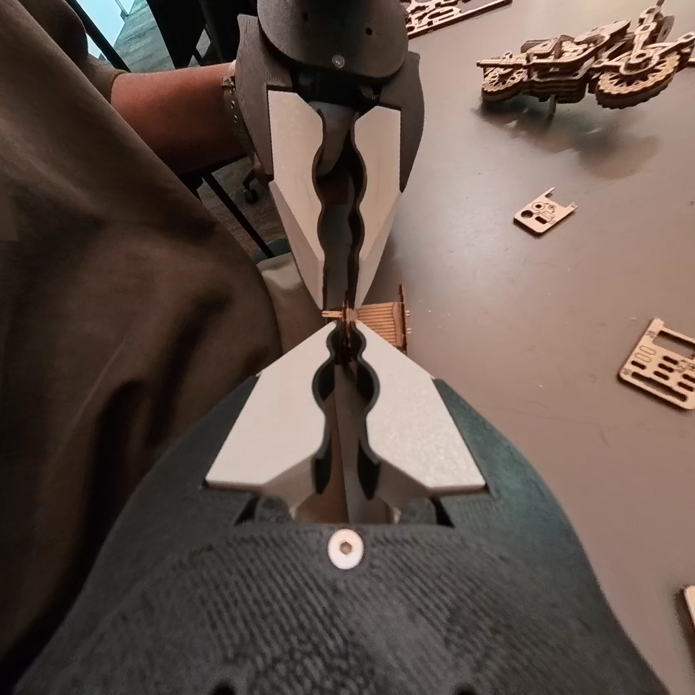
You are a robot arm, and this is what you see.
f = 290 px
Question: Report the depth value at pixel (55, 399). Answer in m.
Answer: ~0.147 metres

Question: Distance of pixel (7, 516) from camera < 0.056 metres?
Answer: no

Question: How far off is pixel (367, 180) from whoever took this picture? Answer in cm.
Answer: ~14.7 centimetres

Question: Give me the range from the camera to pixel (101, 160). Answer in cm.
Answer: ~20.3 centimetres

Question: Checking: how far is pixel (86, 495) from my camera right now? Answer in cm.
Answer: ~14.7 centimetres

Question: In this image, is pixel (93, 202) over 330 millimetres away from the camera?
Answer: no

